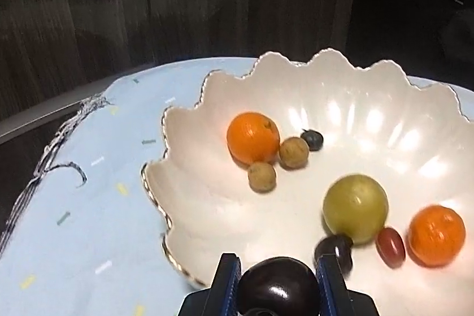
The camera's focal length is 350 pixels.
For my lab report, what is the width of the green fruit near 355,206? 4.6 cm
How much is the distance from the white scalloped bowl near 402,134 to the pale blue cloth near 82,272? 30.0 cm
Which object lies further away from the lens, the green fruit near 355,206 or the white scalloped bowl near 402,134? the white scalloped bowl
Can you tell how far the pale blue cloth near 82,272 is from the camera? 22.1 cm
